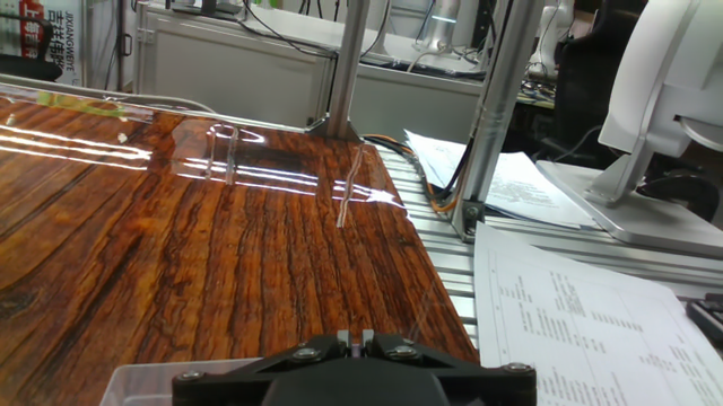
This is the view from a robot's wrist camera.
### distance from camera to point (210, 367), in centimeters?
The camera is separated from point (210, 367) by 29.3 cm.

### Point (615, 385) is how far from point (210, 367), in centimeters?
The distance from point (210, 367) to point (615, 385) is 28.8 cm.

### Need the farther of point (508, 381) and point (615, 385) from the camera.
Checking point (508, 381) against point (615, 385), the farther from the camera turns out to be point (615, 385).

